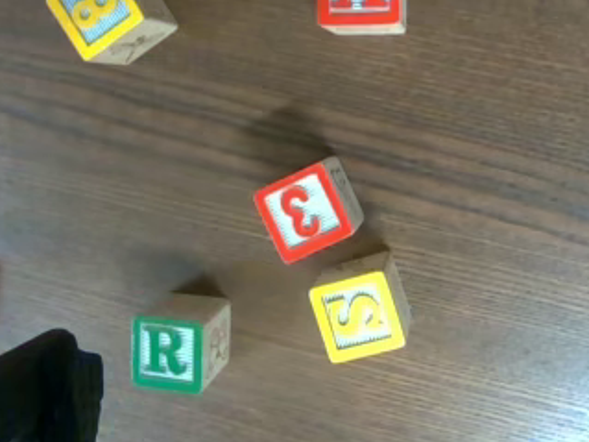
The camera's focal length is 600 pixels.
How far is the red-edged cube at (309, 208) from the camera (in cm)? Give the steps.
True size: about 3.0 cm
Edges: (293, 174), (327, 246)
Apparent size = sqrt((327 - 293)^2 + (246 - 174)^2) = 80 px
Distance from the camera = focal length * true size / apparent size = 600 * 3.0 / 80 = 22.5 cm
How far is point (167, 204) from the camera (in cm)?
26.5
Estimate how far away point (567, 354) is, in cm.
24.9
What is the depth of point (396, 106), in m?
0.248
